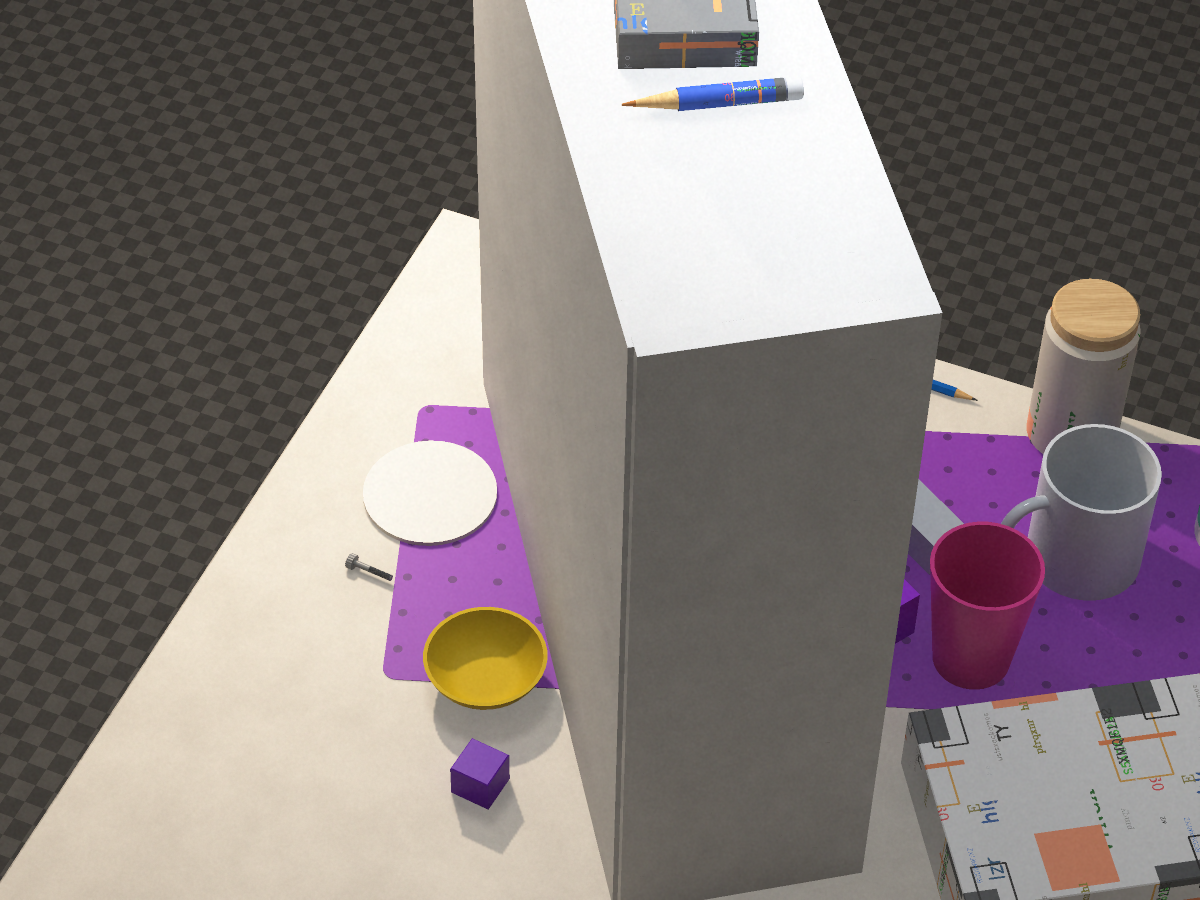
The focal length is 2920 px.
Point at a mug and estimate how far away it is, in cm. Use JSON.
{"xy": [1085, 535], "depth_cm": 213.0}
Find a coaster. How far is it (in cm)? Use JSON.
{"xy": [430, 493], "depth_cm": 224.1}
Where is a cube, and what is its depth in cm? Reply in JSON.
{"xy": [480, 773], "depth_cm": 203.8}
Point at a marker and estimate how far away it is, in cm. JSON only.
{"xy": [725, 94], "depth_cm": 170.4}
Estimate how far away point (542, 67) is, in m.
1.747
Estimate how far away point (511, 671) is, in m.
2.129
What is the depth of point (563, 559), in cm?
199.0
